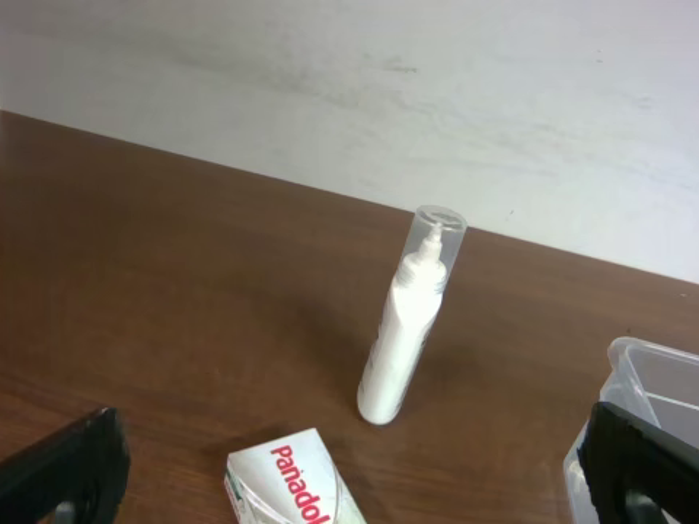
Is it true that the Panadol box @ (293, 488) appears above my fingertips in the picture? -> no
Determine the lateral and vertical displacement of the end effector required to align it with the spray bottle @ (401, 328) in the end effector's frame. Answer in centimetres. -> 2.3cm to the right; 8.0cm down
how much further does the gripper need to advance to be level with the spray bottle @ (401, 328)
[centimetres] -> 15.5cm
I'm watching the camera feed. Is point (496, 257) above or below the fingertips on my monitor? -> above
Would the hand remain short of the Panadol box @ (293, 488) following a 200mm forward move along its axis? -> no
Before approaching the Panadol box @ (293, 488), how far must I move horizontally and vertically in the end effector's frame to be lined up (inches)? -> 1.3in to the left; 5.0in down
